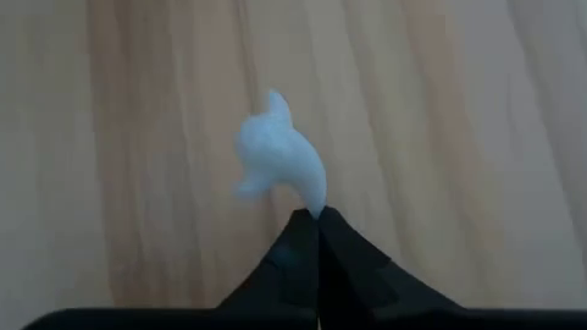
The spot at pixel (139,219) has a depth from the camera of 12.2 cm.
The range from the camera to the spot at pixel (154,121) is 12.6 cm.
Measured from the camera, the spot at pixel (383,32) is 13.7 cm away.
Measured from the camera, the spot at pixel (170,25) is 13.0 cm away.
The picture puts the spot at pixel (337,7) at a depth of 13.6 cm.
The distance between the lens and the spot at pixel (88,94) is 12.5 cm.
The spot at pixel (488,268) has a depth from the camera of 12.9 cm.
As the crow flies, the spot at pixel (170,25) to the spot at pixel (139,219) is 6.5 cm.
